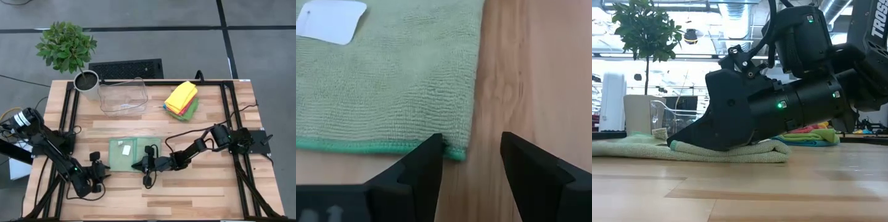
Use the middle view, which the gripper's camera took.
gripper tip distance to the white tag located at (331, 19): 0.134 meters
